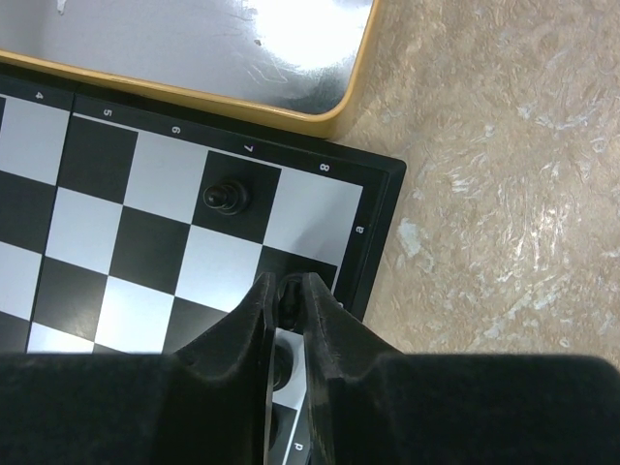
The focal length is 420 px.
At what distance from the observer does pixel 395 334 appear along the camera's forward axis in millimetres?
183

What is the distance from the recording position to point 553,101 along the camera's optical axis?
0.170m

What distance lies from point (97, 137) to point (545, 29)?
0.188 m

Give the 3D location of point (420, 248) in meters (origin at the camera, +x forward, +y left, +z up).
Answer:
(0.180, -0.047, -0.007)

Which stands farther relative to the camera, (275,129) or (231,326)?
(275,129)

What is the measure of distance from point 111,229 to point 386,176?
11.7 centimetres

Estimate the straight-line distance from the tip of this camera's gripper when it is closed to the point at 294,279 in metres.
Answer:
0.017

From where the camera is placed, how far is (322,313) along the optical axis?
0.103m

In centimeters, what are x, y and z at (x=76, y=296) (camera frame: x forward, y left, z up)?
(18.1, 10.4, -2.9)

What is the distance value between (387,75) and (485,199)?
0.065 m

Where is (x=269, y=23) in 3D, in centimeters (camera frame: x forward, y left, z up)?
(17.8, 1.7, 8.8)

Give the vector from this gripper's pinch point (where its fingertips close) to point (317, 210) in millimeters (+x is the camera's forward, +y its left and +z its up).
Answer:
(18, -10, 26)

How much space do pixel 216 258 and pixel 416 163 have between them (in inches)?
3.62

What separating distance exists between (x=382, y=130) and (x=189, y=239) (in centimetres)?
9.3

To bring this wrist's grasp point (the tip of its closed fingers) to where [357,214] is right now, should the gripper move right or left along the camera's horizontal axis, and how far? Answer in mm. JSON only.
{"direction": "right", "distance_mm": 26}

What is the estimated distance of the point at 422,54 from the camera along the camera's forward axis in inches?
6.86

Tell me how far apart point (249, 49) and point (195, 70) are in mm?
25

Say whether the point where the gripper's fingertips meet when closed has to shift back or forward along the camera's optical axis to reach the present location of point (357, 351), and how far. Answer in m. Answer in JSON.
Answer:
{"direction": "back", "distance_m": 0.069}

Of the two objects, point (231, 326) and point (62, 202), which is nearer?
point (231, 326)

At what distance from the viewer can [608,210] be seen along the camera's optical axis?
171 millimetres

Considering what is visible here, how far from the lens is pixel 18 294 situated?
184mm

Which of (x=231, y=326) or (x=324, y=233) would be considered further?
(x=324, y=233)

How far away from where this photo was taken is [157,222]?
0.175m

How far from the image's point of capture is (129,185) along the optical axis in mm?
175

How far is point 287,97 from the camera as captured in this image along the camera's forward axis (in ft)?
0.587
